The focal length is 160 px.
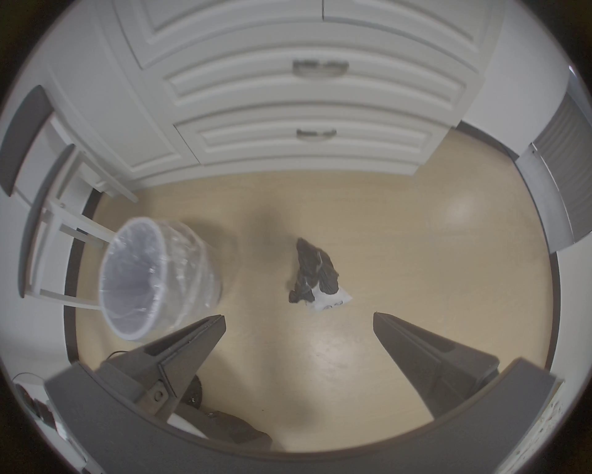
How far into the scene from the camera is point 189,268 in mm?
224

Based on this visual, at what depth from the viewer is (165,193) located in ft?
1.854

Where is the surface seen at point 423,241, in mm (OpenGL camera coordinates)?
(418, -14, -438)

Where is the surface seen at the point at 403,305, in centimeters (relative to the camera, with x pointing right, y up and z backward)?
(30.5, -19.3, -37.8)

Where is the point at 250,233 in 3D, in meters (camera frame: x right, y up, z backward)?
(-0.139, 0.012, -0.477)

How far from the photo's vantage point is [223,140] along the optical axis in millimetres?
411

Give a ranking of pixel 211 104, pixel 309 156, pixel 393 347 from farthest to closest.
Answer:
pixel 309 156, pixel 211 104, pixel 393 347

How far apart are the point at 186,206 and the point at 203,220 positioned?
114 mm

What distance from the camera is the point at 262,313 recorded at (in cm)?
39.6

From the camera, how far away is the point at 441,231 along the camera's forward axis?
1.466 feet

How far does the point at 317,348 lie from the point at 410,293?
305 millimetres

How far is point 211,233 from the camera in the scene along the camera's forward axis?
483 millimetres

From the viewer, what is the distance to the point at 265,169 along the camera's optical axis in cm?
55.2

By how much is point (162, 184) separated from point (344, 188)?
790 mm

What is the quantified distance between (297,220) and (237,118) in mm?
332

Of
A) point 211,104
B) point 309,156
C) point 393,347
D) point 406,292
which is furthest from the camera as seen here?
point 309,156

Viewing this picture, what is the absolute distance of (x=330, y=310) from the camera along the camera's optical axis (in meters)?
0.391

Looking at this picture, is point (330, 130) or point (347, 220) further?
point (347, 220)

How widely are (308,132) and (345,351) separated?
1.945 feet

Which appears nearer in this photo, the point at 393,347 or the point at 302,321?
the point at 393,347

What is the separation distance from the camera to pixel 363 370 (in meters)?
0.327

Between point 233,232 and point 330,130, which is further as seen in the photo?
point 233,232

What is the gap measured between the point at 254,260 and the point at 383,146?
0.518 m
